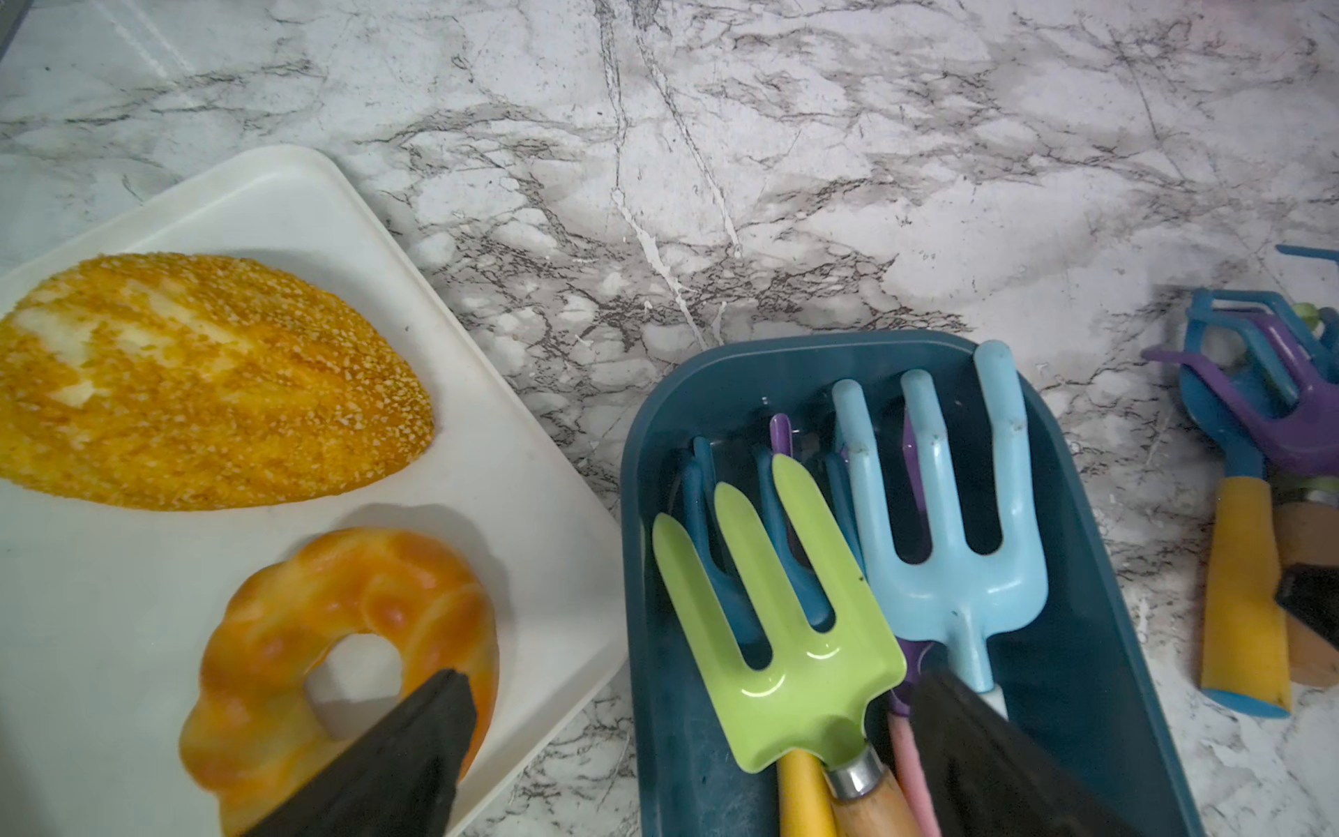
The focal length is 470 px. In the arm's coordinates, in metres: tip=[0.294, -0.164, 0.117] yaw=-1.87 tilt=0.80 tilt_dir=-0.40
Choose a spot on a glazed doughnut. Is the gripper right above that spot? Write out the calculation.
Glazed doughnut: at (388, 582)
Spot straight below the gripper: (667, 659)
Offset right in the picture ≈ -0.101 m
Offset up in the picture ≈ 0.023 m
Picture right, in the arm's axes = (cos(yaw), sin(yaw)) = (cos(-1.87), sin(-1.87)) = (-0.295, -0.956)
Picture up, in the arm's axes = (-sin(yaw), cos(yaw)) = (0.956, -0.295)
Move = offset right · picture right + offset up · picture up = -0.101 · (-0.295, -0.956) + 0.023 · (0.956, -0.295) = (0.052, 0.090) m
Target = tip + move = (0.294, -0.164) + (0.052, 0.090) = (0.346, -0.074) m
Distance to move = √(0.052² + 0.090²) = 0.104 m
Lined up (within 0.02 m)? 0.104 ≥ 0.02, so no
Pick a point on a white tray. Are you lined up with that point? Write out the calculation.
White tray: at (551, 568)
Spot straight below the gripper: (667, 659)
Offset right in the picture ≈ -0.046 m
Offset up in the picture ≈ 0.029 m
Picture right, in the arm's axes = (cos(yaw), sin(yaw)) = (cos(-1.87), sin(-1.87)) = (-0.295, -0.956)
Picture up, in the arm's axes = (-sin(yaw), cos(yaw)) = (0.956, -0.295)
Move = offset right · picture right + offset up · picture up = -0.046 · (-0.295, -0.956) + 0.029 · (0.956, -0.295) = (0.041, 0.035) m
Target = tip + move = (0.294, -0.164) + (0.041, 0.035) = (0.335, -0.129) m
Distance to move = √(0.041² + 0.035²) = 0.054 m
Lined up (within 0.02 m)? 0.054 ≥ 0.02, so no
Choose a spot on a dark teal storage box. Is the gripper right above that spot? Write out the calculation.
Dark teal storage box: at (1071, 672)
Spot straight below the gripper: (667, 659)
Offset right in the picture ≈ 0.143 m
Offset up in the picture ≈ -0.007 m
Picture right, in the arm's axes = (cos(yaw), sin(yaw)) = (cos(-1.87), sin(-1.87)) = (-0.295, -0.956)
Picture up, in the arm's axes = (-sin(yaw), cos(yaw)) = (0.956, -0.295)
Move = offset right · picture right + offset up · picture up = 0.143 · (-0.295, -0.956) + (-0.007) · (0.956, -0.295) = (-0.049, -0.135) m
Target = tip + move = (0.294, -0.164) + (-0.049, -0.135) = (0.245, -0.299) m
Distance to move = √((-0.049)² + (-0.135)²) = 0.144 m
Lined up (within 0.02 m)? 0.144 ≥ 0.02, so no
